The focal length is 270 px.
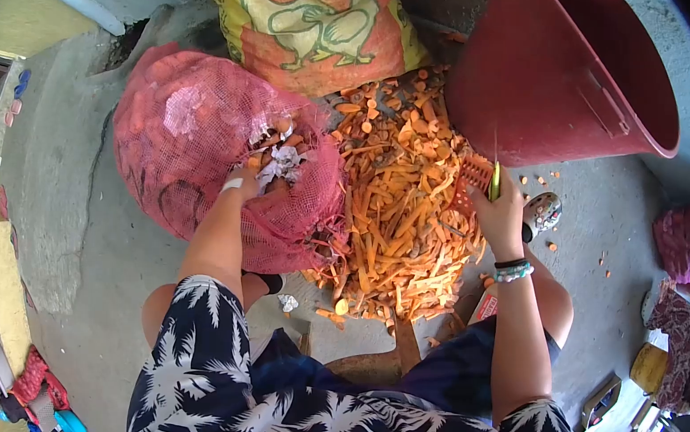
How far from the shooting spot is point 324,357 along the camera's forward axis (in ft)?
2.395

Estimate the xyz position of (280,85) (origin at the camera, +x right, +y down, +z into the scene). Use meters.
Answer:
(-0.149, -0.314, 0.588)

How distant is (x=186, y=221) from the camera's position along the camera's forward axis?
1.817 ft

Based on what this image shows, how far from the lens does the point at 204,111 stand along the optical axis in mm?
481

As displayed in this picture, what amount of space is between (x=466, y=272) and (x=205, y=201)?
0.694 meters

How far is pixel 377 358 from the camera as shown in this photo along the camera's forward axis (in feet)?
1.474

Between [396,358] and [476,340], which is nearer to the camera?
[476,340]

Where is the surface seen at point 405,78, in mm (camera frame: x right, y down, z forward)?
(177, -399, 707)

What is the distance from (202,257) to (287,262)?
0.344 metres

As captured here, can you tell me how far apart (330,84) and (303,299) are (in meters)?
0.573

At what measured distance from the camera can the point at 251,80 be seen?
57.7 cm

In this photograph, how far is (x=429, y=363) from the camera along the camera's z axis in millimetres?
378

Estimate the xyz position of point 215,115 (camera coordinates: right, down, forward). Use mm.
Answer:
(-264, -214, 498)

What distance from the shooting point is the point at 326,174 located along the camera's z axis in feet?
1.896

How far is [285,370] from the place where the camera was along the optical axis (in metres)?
0.338

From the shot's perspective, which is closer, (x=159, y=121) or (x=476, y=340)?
(x=476, y=340)

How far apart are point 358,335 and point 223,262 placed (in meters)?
0.545

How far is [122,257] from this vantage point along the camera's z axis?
0.766m

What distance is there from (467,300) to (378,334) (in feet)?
0.930

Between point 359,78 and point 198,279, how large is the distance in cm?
55.8
